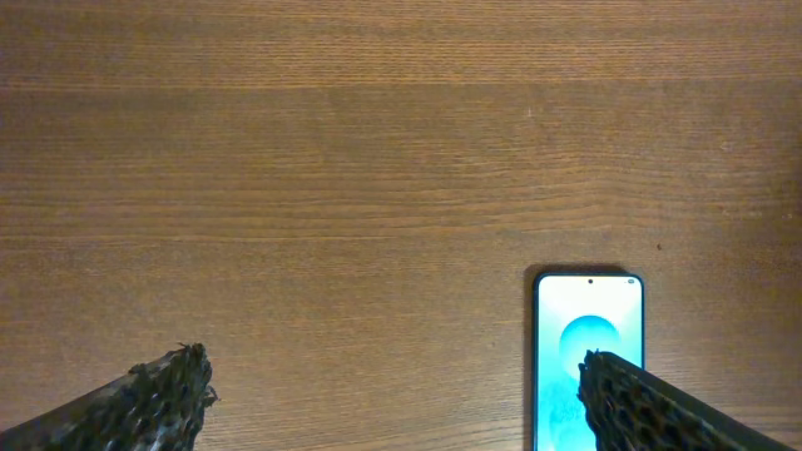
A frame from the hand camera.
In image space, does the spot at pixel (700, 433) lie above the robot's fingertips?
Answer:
Nope.
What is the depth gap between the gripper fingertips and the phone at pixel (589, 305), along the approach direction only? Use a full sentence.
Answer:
For the fingertips to be even with the phone at pixel (589, 305), the arm must advance 15.5 cm.
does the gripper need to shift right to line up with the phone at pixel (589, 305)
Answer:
Yep
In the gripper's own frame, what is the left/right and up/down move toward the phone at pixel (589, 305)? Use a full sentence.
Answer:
To center the phone at pixel (589, 305) on the tool axis, the gripper moves 12.9 cm right and 9.8 cm down.
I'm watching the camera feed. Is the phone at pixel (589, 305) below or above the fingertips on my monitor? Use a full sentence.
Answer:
The phone at pixel (589, 305) appears above the fingertips in the frame.
